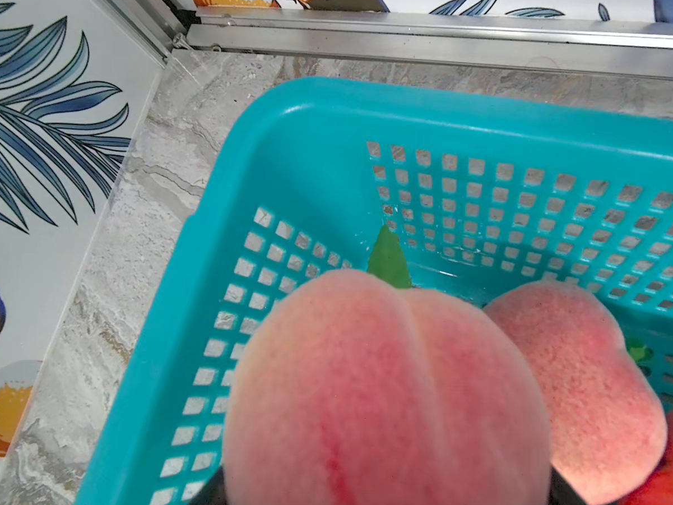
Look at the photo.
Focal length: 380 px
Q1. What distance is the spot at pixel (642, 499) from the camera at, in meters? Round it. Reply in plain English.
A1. The distance between the lens and the spot at pixel (642, 499) is 0.12 m.

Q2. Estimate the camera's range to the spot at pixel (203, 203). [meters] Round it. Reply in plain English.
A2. The z-distance from the camera to the spot at pixel (203, 203) is 0.15 m.

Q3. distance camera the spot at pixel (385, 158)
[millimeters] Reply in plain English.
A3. The z-distance from the camera to the spot at pixel (385, 158) is 156 mm.

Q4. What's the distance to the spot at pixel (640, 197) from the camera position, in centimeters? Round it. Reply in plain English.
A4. In this image, the depth of the spot at pixel (640, 197) is roughly 12 cm.

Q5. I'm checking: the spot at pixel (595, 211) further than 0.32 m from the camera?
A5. Nope

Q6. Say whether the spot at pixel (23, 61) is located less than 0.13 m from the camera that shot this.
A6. Nope

